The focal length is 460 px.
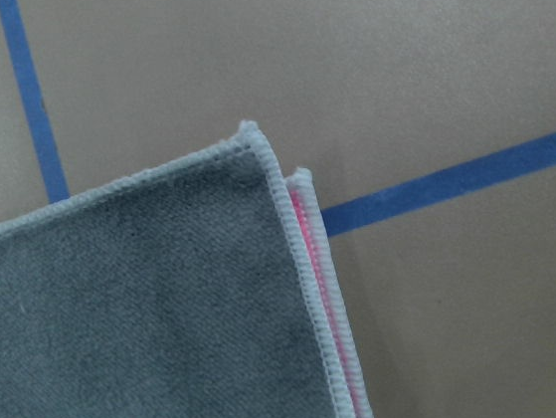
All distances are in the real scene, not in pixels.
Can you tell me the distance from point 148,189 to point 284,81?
0.068 metres

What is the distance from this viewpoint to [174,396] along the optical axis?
175 mm

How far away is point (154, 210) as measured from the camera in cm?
18.1

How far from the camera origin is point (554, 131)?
15.0 centimetres

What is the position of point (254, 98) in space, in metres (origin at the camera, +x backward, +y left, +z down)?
(-0.177, 0.009, -0.043)

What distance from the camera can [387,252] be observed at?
162 millimetres

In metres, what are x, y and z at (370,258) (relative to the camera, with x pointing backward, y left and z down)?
(-0.163, -0.033, 0.018)

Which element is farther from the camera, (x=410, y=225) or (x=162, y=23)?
(x=162, y=23)

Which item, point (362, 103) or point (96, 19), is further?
point (96, 19)

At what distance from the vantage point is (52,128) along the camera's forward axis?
0.654 ft

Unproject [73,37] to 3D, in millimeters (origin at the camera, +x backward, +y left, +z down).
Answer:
(-199, 89, -74)

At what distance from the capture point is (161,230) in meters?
0.180

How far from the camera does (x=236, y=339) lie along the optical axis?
0.170 metres

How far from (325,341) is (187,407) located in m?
0.060

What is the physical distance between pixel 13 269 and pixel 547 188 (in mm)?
210

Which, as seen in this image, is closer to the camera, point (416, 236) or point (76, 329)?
point (416, 236)

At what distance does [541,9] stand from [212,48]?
0.119m

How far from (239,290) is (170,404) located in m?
0.052

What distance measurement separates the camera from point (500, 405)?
15.1cm

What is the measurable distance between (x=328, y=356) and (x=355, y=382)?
0.048 feet

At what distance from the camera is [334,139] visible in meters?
0.168
